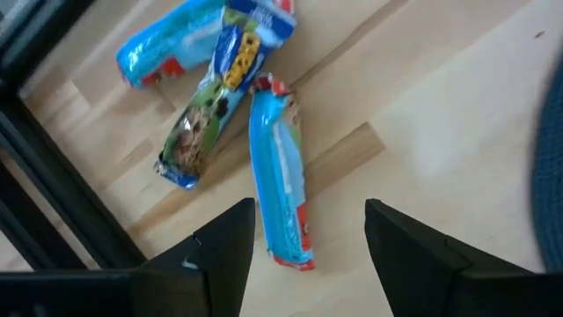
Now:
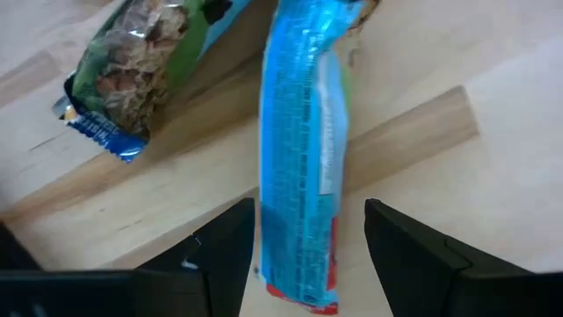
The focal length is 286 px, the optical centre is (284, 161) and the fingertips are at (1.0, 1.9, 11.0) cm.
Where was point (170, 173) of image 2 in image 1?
[211, 196]
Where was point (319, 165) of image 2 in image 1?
[282, 178]
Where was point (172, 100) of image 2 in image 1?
[208, 155]
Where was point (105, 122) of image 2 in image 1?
[176, 171]
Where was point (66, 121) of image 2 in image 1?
[159, 173]
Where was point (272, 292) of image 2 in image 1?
[275, 258]
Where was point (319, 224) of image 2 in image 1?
[288, 210]
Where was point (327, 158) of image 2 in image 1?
[286, 174]
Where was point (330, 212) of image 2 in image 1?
[294, 203]
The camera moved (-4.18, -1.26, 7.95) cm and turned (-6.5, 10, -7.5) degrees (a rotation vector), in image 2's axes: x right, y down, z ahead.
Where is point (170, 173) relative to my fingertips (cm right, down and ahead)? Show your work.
Match in image 1: (211, 196)
Lens distortion: small
Without the rotation = (211, 196) rotated by (6.5, -10, 7.5) degrees = (153, 151)
Shift in y = 151 − 173 = -22 px
Pixels from centre = 151 − 161 = -10 px
Depth = (focal length × move down − pixels from centre × move ahead) ÷ shift = (286 × (-1.26) − (-10) × 7.95) ÷ (-22) = (-360.36 − (-79.5)) ÷ (-22) = -280.86 ÷ (-22) = 12.8 cm
Right of the camera = (x − centre x) × depth ÷ focal length = (170 − 284) × 12.8 ÷ 286 = -5.1 cm
Down from the camera = (y − centre y) × depth ÷ focal length = (173 − 161) × 12.8 ÷ 286 = 0.5 cm
Offset = (right, down, depth) − fingertips = (-5.1, 0.5, 12.8) − (1.0, 1.9, 11.0) = (-6.1, -1.4, 1.8) cm
Would closing now pinch that exact spot? no
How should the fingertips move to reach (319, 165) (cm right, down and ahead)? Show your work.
Match in image 1: (282, 178)
Lens distortion: small
Without the rotation = (282, 178) rotated by (6.5, -10, 7.5) degrees = (231, 142)
Shift in x = 231 − 319 = -88 px
Pixels from centre = 231 − 284 = -53 px
Depth = (focal length × move right − pixels from centre × move ahead) ÷ shift = (286 × (-4.18) − (-53) × 7.95) ÷ (-88) = (-1195.48 − (-421.35)) ÷ (-88) = -774.13 ÷ (-88) = 8.8 cm
Right of the camera = (x − centre x) × depth ÷ focal length = (319 − 284) × 8.8 ÷ 286 = 1.1 cm
Down from the camera = (y − centre y) × depth ÷ focal length = (165 − 161) × 8.8 ÷ 286 = 0.1 cm
Offset = (right, down, depth) − fingertips = (1.1, 0.1, 8.8) − (1.0, 1.9, 11.0) = (0.1, -1.8, -2.2) cm
Would closing now pinch that exact spot? no
